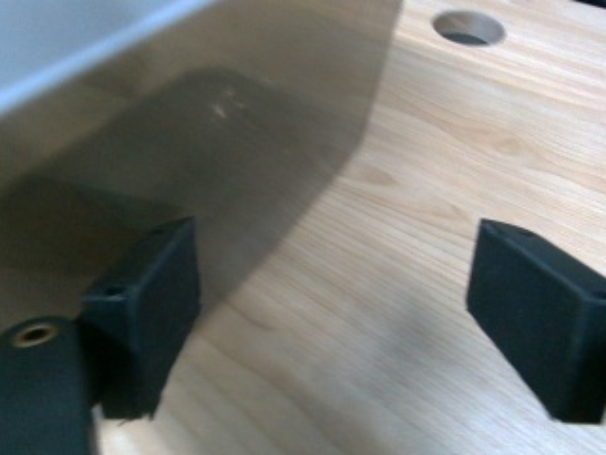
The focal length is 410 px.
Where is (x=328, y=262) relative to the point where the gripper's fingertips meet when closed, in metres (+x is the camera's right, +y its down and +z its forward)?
(0.005, 0.006, 0.060)

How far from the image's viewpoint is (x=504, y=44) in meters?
0.278

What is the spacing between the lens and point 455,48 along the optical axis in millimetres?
274

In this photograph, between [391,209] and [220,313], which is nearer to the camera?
[220,313]

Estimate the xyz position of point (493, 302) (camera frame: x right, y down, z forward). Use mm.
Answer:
(43, 17, 94)

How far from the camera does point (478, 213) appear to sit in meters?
0.190

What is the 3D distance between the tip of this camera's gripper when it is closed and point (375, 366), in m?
0.057

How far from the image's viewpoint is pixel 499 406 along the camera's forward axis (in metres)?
0.140

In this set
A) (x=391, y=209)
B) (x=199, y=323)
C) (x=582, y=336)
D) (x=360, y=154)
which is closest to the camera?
(x=582, y=336)

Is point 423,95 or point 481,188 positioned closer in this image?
point 481,188

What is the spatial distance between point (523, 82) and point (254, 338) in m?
0.223

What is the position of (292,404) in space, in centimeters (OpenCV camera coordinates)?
(-0.4, 6.0, 13.8)

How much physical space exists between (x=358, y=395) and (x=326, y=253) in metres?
0.059

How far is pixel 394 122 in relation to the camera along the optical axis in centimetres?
22.8

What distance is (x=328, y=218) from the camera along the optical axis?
18.7cm

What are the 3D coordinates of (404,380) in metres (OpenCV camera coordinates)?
(0.035, 0.053, 0.144)

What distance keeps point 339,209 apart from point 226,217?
0.171 feet

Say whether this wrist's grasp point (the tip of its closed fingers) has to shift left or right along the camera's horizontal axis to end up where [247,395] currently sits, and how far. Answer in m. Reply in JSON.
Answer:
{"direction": "left", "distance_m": 0.025}

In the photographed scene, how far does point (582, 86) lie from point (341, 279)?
0.671ft

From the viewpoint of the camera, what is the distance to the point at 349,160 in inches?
8.26

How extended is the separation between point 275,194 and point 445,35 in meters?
0.205

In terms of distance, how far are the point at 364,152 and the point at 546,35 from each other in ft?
0.596

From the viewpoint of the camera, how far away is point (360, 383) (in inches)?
5.64

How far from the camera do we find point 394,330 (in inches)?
6.11

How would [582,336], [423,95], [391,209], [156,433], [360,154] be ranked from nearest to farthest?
[582,336] < [156,433] < [391,209] < [360,154] < [423,95]

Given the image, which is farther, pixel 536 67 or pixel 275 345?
pixel 536 67

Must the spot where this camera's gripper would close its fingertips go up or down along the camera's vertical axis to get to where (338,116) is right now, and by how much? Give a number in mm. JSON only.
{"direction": "up", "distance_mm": 69}
